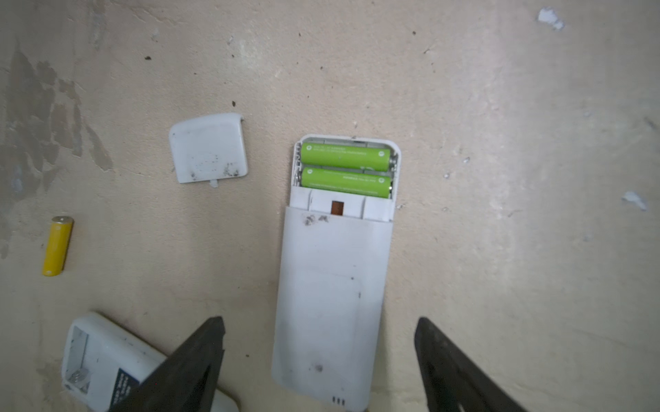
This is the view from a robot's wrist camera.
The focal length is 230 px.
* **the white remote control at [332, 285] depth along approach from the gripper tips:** 22 millimeters
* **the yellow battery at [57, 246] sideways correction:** 187 millimeters to the left
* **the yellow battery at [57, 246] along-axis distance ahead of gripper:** 76 millimeters
